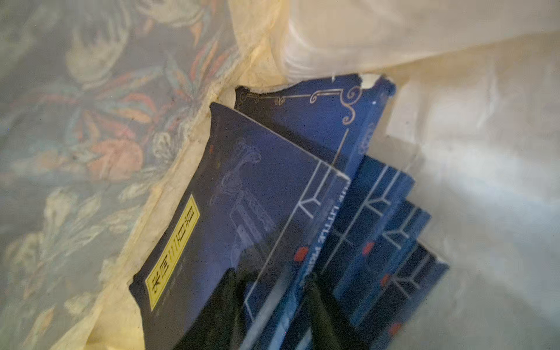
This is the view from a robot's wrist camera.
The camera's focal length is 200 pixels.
Suppose the frame were flipped horizontally; would the yellow label seen at column 162, row 271 then be leftward of the blue book seen at column 263, row 193?
Answer: No.
Sliding the yellow label seen at column 162, row 271 straight sideways out of the frame, which way is the shorter trip, right or left?
Answer: Left.
If you crop this photo a little at a time from the bottom edge, which of the blue book seen at column 263, row 193 or the yellow label seen at column 162, row 271 gets cut off first?
Answer: The yellow label.
In a y-up frame laid over the photo, is the y component of the offset vector from the yellow label seen at column 162, row 271 toward the blue book seen at column 263, row 193 positive or negative?
Answer: Positive.
